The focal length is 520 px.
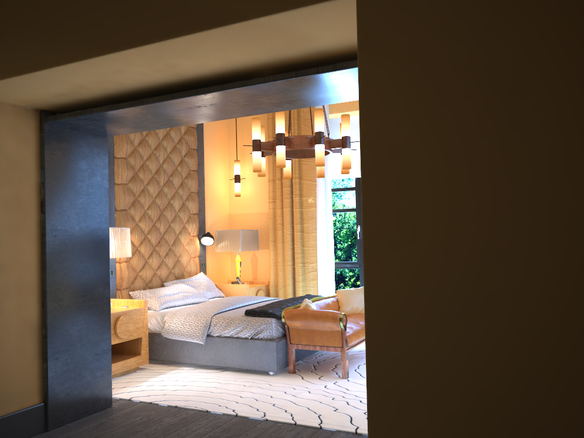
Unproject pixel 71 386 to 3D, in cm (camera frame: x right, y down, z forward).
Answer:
(-158, 119, 368)

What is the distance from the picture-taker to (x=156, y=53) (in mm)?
2597

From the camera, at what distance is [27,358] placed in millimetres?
3430

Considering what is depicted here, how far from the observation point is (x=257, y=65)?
9.23ft

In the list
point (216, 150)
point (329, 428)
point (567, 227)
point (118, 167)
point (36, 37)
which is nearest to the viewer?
point (567, 227)

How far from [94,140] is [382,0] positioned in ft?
8.98

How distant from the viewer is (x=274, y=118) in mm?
7465

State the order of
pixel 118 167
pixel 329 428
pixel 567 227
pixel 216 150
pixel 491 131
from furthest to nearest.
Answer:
pixel 216 150
pixel 118 167
pixel 329 428
pixel 491 131
pixel 567 227

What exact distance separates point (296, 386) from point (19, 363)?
2154 millimetres

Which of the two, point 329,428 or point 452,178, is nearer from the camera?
point 452,178

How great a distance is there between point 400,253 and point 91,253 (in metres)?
2.76

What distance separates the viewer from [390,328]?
75.9 inches

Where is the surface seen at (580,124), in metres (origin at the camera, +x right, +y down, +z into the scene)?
(0.93, -0.30, 1.68)

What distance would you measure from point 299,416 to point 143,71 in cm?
250

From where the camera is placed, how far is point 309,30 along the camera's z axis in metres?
2.36

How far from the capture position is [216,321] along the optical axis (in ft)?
16.7

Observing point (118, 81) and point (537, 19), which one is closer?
point (537, 19)

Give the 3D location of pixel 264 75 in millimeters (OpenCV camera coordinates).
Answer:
(-155, -815, 2983)

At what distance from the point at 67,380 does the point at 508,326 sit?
10.2 feet

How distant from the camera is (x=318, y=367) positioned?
505 centimetres

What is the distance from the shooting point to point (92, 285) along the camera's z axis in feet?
12.8

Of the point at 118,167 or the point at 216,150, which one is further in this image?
the point at 216,150

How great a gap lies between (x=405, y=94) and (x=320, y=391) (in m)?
3.00
